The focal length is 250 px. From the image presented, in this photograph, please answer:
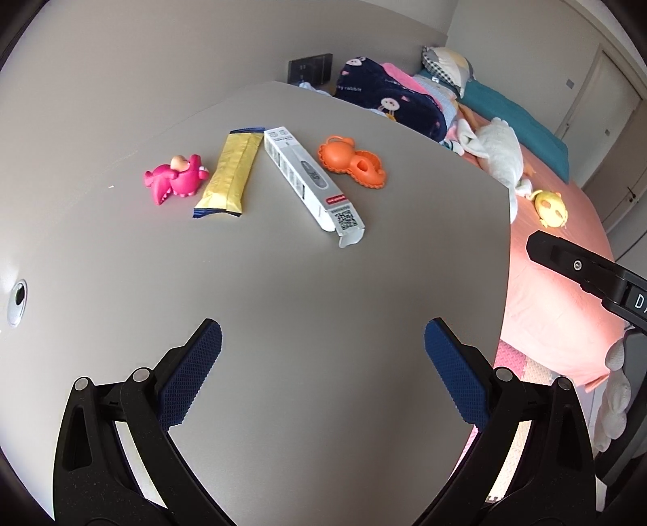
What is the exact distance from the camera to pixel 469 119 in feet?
3.77

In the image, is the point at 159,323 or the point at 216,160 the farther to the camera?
the point at 216,160

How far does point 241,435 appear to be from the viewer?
0.419ft

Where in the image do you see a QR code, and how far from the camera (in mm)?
[345, 218], 204 mm

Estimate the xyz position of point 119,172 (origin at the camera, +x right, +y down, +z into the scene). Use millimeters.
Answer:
(-275, -113, 234)

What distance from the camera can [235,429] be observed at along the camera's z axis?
129 mm

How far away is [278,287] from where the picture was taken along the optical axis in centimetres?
19.0

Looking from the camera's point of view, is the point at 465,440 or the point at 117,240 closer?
the point at 465,440

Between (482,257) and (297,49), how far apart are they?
21.09 inches

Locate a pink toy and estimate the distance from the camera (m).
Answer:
(176, 178), 0.199 m

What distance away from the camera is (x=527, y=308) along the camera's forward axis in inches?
29.40

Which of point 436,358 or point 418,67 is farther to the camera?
point 418,67

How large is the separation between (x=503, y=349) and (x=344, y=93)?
1.28m

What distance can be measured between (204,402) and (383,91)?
65.6cm

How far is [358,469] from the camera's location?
0.407 ft

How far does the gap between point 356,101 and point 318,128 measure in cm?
30.6

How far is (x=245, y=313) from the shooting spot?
0.573 ft

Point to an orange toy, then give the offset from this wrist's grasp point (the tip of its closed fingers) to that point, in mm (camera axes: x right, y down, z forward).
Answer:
[352,162], offset (30, -135, 119)

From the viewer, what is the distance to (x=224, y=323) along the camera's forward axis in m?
0.17

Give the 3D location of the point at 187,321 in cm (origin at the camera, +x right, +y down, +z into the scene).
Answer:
(-10.3, 4.8, 16.3)

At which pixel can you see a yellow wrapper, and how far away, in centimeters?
(229, 176), 21.8 centimeters

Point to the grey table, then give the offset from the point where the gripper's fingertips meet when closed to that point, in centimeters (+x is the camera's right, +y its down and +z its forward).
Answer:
(324, 304), offset (0.0, 0.1, 5.7)
